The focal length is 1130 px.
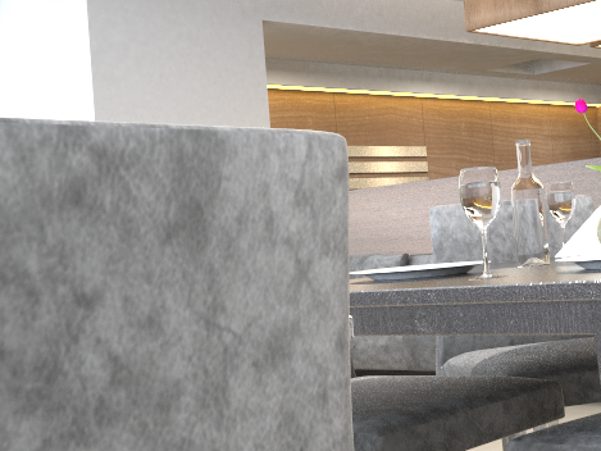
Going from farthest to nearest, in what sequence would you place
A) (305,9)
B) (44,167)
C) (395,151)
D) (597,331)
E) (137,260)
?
(395,151) → (305,9) → (597,331) → (137,260) → (44,167)

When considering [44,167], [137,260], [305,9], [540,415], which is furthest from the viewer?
[305,9]

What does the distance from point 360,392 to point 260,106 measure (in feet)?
18.2

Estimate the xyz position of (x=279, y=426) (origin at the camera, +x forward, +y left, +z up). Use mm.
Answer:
(670, 11, -117)

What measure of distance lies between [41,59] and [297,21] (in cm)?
166

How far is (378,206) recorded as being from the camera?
6234 mm

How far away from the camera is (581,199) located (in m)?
2.44

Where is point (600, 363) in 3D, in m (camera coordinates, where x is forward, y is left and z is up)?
(1.13, -0.30, -0.14)

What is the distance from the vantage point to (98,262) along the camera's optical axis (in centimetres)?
57

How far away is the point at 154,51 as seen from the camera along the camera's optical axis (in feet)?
22.0

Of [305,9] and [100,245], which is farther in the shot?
[305,9]

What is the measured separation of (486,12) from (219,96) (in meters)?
1.71

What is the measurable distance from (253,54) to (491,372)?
5393 mm

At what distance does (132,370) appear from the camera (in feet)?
1.94

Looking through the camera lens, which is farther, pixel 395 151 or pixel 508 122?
pixel 508 122

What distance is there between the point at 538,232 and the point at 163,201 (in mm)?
1221

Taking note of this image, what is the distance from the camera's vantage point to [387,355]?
5.07 m

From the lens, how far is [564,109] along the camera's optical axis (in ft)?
37.9

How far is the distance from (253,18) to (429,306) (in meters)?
6.06

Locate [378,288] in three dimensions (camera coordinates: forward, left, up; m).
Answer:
(1.37, -0.09, -0.08)

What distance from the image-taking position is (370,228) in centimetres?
629

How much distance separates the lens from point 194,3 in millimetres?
6915

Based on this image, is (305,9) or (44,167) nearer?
(44,167)
